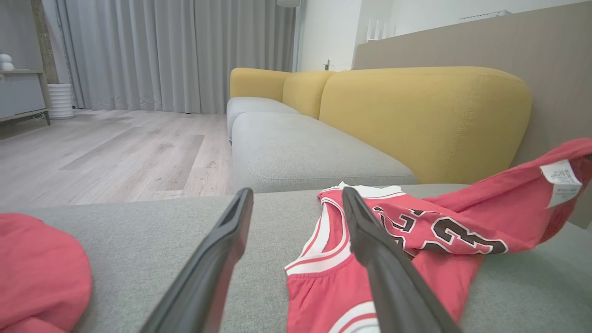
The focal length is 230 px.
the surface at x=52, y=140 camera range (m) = 1.64
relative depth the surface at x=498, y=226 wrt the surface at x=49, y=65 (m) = -1.85
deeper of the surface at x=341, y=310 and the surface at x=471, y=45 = surface at x=471, y=45
